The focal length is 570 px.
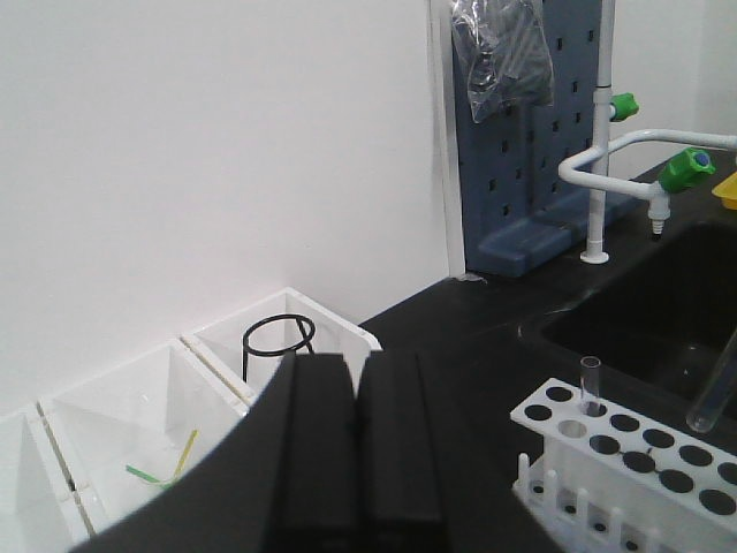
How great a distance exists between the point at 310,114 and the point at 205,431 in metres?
0.40

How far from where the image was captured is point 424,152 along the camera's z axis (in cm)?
86.4

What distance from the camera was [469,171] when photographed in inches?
35.19

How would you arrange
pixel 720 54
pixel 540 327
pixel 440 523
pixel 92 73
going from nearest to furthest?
pixel 440 523 → pixel 92 73 → pixel 540 327 → pixel 720 54

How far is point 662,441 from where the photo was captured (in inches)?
18.05

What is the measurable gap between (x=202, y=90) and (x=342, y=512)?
24.17 inches

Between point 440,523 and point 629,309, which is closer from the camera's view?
point 440,523

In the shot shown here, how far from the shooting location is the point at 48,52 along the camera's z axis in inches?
20.91

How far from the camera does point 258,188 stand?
2.302 ft

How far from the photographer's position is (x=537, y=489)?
550 mm

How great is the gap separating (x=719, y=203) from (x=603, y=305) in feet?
1.33

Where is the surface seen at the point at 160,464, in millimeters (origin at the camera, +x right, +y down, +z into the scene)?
(-215, 233, 629)

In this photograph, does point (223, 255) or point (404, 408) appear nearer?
point (404, 408)

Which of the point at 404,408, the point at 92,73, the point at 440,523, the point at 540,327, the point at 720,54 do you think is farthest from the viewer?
the point at 720,54

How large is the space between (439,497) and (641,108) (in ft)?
4.28

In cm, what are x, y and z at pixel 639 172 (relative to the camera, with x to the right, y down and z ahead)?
(64.3, -18.4, 129.1)

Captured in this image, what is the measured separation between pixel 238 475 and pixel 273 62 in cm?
65.1

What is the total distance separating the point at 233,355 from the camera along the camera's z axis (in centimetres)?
70.2

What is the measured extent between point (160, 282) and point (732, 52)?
1.26 m

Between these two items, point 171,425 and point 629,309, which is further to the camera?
point 629,309

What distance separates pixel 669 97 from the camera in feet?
4.09

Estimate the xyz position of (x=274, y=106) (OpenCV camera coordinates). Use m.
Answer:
(-0.099, -0.179, 0.688)

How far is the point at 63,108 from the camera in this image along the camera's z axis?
0.55 m
